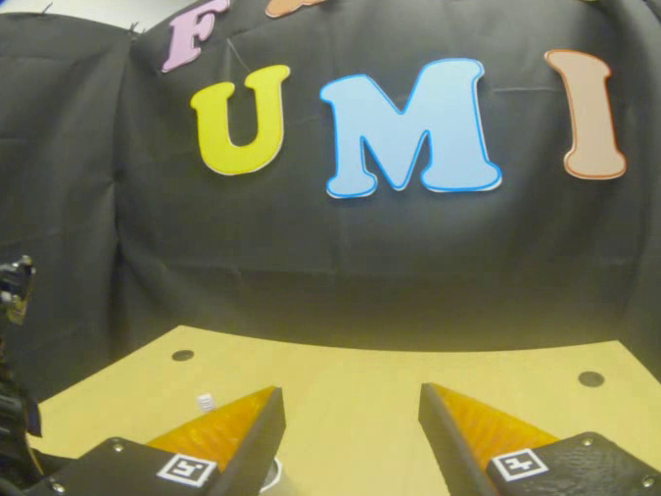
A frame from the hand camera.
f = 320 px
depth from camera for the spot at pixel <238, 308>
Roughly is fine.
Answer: 804 mm
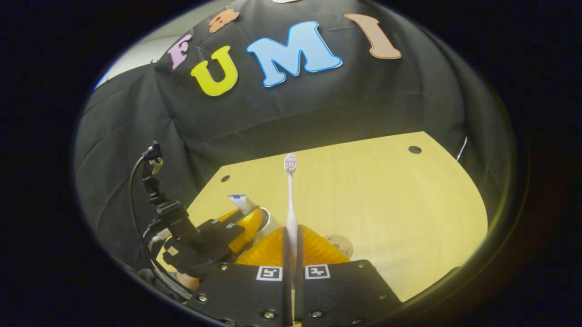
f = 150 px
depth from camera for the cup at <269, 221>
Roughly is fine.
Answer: 234 mm
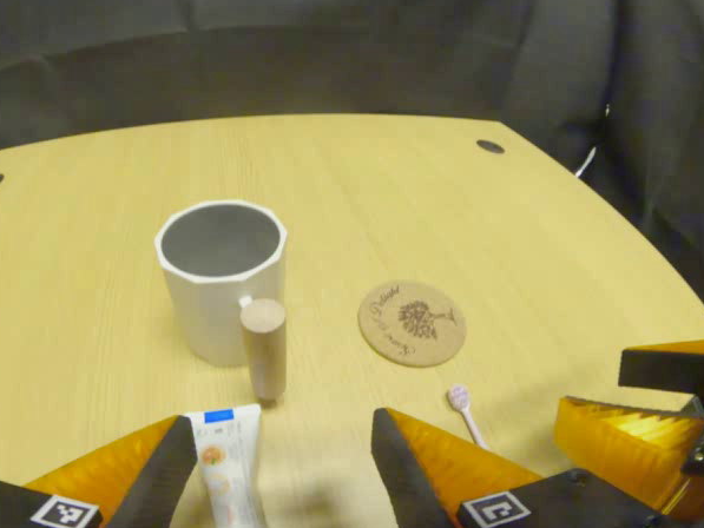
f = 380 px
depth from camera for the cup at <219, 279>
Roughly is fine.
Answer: 191 mm
